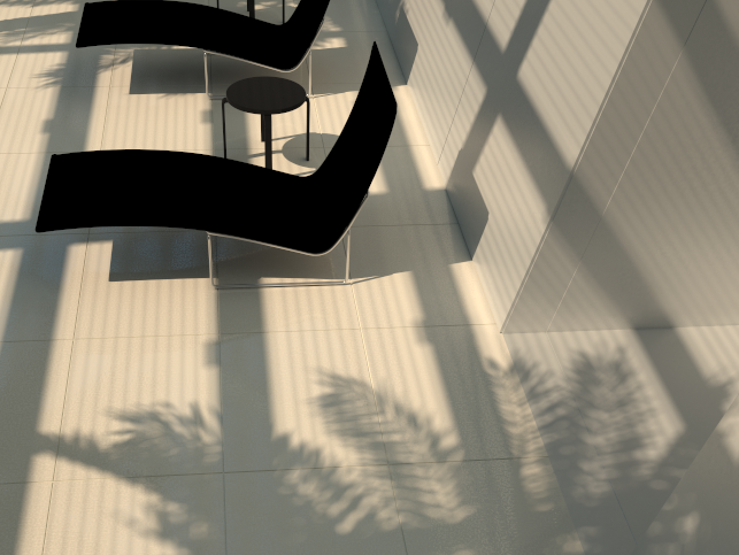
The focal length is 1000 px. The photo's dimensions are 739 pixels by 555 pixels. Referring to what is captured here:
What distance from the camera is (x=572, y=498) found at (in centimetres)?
481

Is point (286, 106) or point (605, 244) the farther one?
point (286, 106)

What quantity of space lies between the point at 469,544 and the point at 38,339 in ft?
8.95

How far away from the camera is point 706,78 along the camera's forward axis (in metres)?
5.17

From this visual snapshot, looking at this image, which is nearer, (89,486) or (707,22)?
(89,486)

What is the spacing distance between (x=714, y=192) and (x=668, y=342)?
0.91 metres

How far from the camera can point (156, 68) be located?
28.8ft

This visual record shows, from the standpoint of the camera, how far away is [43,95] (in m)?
8.23

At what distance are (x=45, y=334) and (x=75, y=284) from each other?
52cm

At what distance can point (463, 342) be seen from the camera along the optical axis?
19.0ft

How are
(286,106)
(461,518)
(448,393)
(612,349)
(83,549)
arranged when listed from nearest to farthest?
(83,549) → (461,518) → (448,393) → (612,349) → (286,106)

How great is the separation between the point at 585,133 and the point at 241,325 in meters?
2.15

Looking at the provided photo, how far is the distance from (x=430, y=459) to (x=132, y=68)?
203 inches

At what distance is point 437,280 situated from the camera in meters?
6.32

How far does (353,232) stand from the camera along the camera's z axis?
6.74 m

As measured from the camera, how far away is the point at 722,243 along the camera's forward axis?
5739 millimetres

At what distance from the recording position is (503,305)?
5.90 metres

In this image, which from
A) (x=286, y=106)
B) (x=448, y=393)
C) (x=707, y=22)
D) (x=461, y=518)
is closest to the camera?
(x=461, y=518)

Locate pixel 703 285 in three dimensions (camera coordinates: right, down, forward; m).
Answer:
(1.92, 0.06, 5.89)

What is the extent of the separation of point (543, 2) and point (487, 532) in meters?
3.18

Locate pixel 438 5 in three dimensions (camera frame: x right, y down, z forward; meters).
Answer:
(0.52, -2.07, 8.20)

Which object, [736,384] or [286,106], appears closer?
[736,384]

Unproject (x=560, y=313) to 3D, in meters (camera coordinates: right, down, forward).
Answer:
(1.10, 0.21, 5.86)
